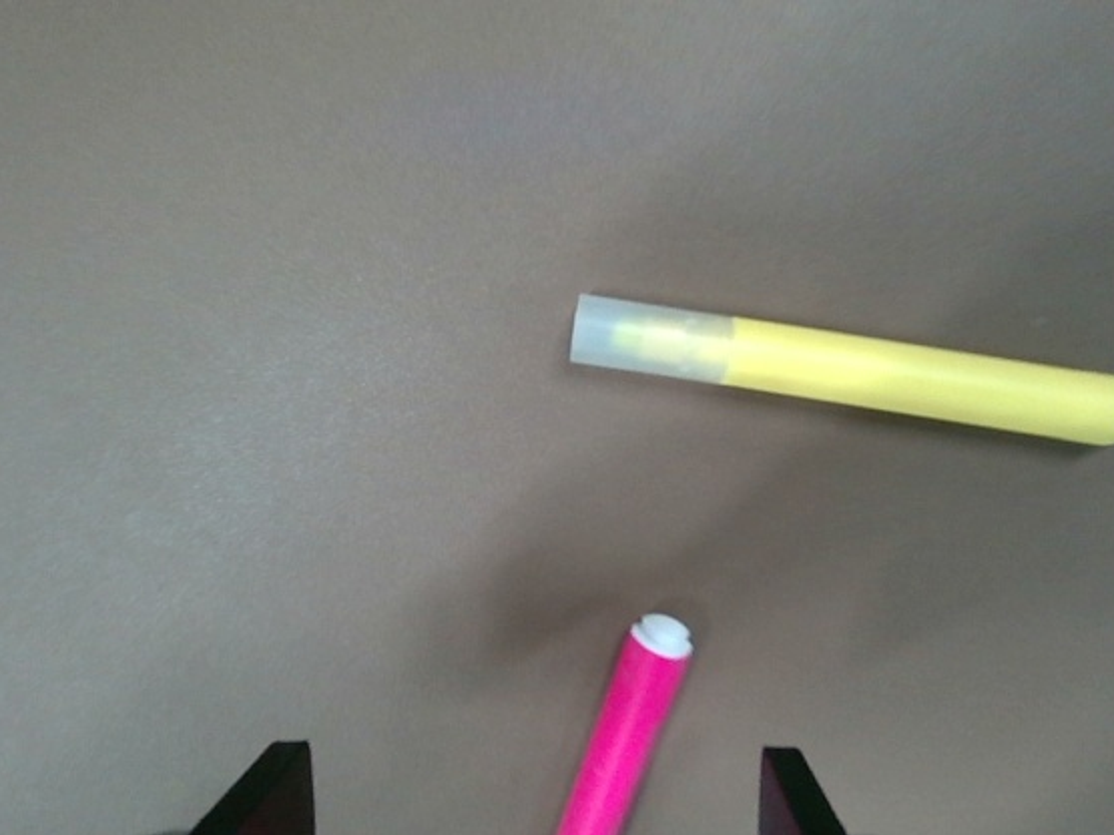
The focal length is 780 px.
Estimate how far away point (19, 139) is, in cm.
17.4
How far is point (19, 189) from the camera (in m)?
0.177
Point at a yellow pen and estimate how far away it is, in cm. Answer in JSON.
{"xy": [721, 350], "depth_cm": 17.3}
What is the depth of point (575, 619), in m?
0.197
